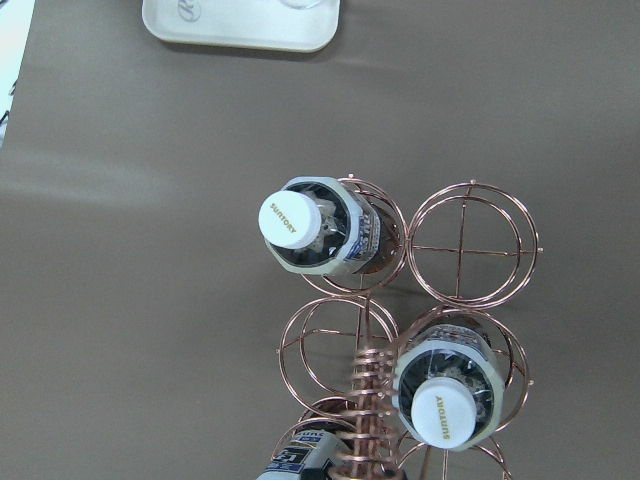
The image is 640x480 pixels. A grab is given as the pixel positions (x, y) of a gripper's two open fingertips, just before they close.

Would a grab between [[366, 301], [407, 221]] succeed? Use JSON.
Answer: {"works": false, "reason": "misses"}

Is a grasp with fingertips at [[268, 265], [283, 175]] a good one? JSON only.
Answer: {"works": true}

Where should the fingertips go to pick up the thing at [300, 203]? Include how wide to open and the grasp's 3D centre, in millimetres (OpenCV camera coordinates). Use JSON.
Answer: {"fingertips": [[285, 163], [299, 289]], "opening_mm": 90, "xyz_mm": [-20, -12, 326]}

